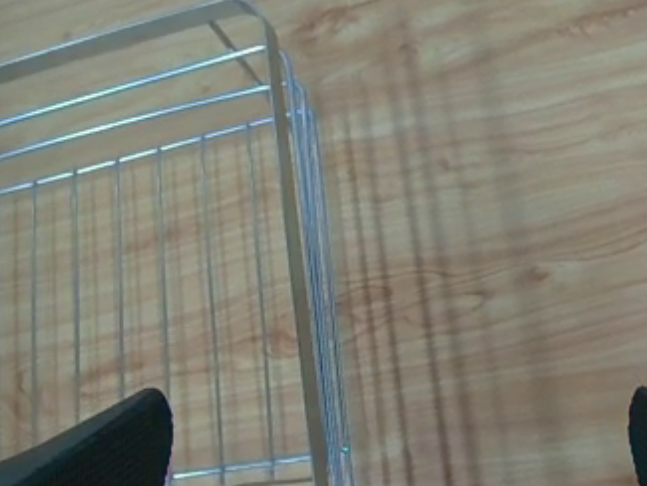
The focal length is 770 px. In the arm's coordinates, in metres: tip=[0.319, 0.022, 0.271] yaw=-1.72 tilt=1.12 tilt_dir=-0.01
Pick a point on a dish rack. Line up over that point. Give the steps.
Dish rack: pixel (76, 226)
Going straight down, the gripper lands at: (544, 451)
Error right in the picture ≈ -0.290 m
Error up in the picture ≈ 0.146 m
Picture right, in the arm's axes = (cos(yaw), sin(yaw)) = (cos(-1.72), sin(-1.72)) = (-0.149, -0.989)
Picture up, in the arm's axes = (-sin(yaw), cos(yaw)) = (0.989, -0.149)
Move = error right × picture right + error up × picture up = -0.290 × (-0.149, -0.989) + 0.146 × (0.989, -0.149) = (0.188, 0.265) m
Goal = tip + move = (0.319, 0.022) + (0.188, 0.265) = (0.507, 0.287) m
Length of the move = √(0.188² + 0.265²) = 0.325 m
Lined up before the move (within 0.02 m)? 0.325 ≥ 0.02, so no
